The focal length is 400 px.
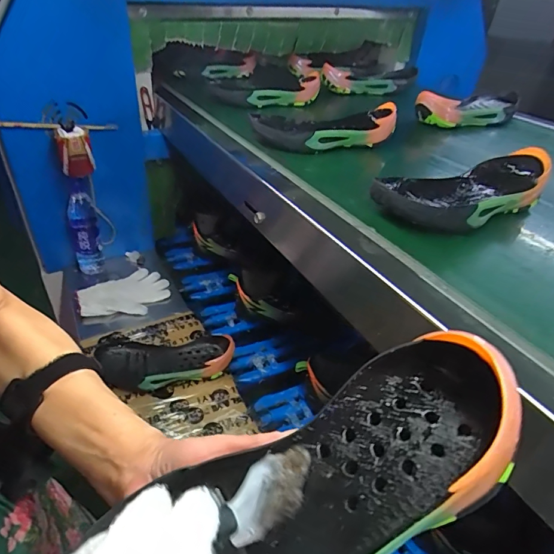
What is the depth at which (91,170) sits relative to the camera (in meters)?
0.823

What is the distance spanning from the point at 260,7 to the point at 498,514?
102.6 cm

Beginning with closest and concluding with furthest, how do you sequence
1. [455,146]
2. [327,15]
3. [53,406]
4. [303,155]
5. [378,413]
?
[378,413] → [53,406] → [303,155] → [455,146] → [327,15]

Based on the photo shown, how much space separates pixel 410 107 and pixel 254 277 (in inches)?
17.84

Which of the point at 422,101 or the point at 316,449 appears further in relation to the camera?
the point at 422,101

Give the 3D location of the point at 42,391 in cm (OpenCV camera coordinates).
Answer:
(-18.8, 9.2, 30.6)

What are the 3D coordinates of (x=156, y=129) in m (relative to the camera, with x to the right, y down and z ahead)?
(-0.284, -0.342, 0.936)

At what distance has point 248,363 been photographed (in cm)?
82.1

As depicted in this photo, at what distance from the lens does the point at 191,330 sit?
0.837 meters

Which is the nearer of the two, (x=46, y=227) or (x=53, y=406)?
(x=53, y=406)

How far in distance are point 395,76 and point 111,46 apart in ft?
2.132

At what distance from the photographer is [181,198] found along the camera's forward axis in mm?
1076

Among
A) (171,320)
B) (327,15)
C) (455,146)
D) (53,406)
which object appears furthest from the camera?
(327,15)

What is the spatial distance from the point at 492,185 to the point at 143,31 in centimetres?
73.6

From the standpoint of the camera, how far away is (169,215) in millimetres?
1137

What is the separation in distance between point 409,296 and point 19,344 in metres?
0.337

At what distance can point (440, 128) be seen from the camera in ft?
2.627

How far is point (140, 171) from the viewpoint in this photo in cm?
97.3

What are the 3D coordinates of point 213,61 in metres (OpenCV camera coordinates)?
(-0.162, -0.539, 1.025)

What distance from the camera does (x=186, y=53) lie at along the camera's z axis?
0.936 m

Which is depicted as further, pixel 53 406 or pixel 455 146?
pixel 455 146

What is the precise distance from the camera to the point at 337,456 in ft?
0.754

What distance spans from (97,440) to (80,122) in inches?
29.93
